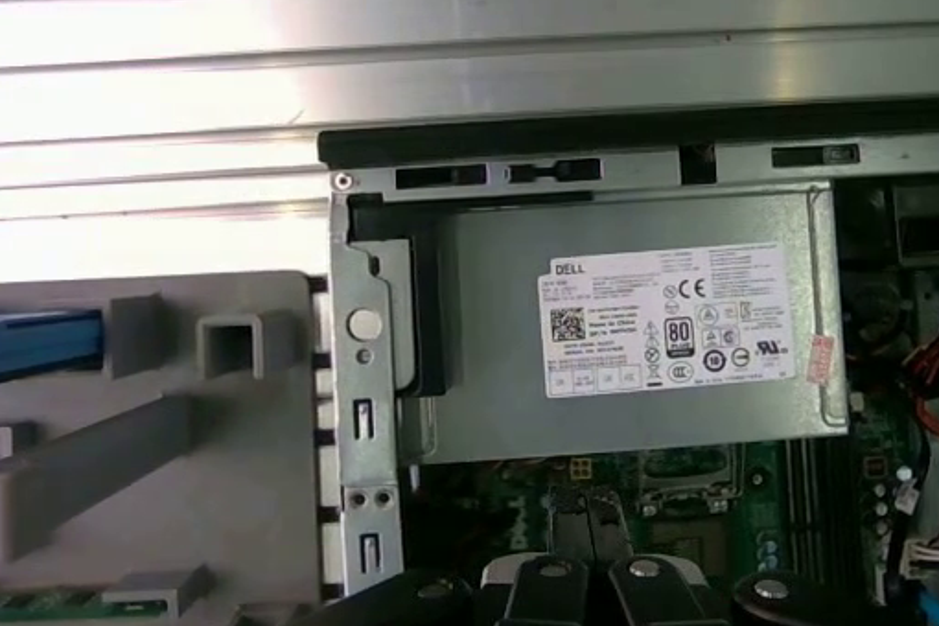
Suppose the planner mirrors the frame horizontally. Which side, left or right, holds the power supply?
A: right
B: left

B: left

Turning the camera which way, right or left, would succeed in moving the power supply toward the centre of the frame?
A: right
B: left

A: right

